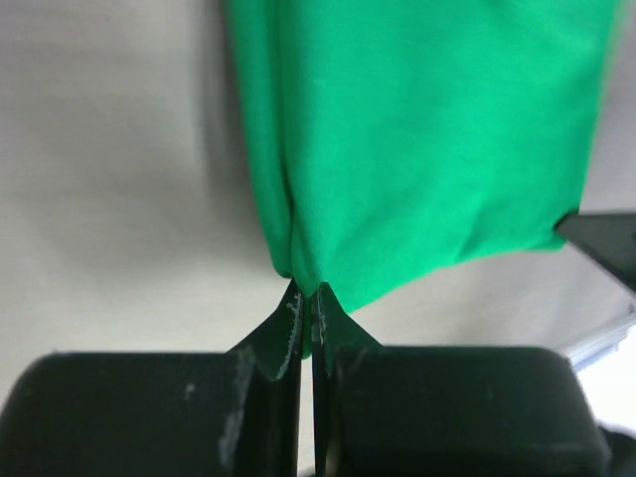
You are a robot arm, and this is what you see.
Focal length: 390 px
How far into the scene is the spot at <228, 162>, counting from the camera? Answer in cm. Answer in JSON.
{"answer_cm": 14.3}

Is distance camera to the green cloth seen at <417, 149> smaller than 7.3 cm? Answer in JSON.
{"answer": false}

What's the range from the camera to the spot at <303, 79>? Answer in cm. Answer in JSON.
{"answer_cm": 13.7}

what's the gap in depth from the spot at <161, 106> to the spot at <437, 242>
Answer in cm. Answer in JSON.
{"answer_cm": 7.8}

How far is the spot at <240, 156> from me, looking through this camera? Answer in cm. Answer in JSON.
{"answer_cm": 14.4}

